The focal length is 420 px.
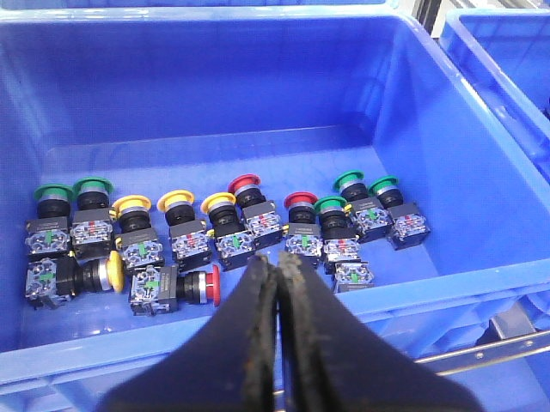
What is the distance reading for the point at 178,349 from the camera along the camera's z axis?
75mm

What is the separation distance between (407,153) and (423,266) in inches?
4.98

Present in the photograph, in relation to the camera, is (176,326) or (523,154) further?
(523,154)

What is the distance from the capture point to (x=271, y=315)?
0.356 feet

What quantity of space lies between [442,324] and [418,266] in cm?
13.9

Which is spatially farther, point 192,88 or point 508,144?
point 192,88

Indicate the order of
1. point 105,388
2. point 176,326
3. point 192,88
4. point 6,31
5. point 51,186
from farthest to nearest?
point 192,88 → point 51,186 → point 6,31 → point 105,388 → point 176,326

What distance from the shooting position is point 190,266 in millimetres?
410

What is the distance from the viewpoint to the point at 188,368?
0.067m

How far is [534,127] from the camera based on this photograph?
37.0 cm

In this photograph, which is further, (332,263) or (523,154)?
(332,263)

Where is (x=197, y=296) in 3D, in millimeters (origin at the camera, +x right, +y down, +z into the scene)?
(-71, 99, 379)

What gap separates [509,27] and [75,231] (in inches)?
20.98

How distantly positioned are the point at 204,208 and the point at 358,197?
0.558 feet

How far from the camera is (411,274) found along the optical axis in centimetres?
44.1

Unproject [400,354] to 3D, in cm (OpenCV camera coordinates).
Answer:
(2.1, 2.9, 7.3)

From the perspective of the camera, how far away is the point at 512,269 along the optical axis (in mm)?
270

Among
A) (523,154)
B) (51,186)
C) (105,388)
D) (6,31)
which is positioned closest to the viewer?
(105,388)

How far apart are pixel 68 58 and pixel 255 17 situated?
18.9 cm

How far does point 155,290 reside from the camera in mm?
372

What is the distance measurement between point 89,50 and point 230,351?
415mm

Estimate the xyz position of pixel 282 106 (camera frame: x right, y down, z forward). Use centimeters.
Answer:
(0.8, -10.0, 52.8)

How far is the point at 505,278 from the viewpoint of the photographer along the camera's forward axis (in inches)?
10.46
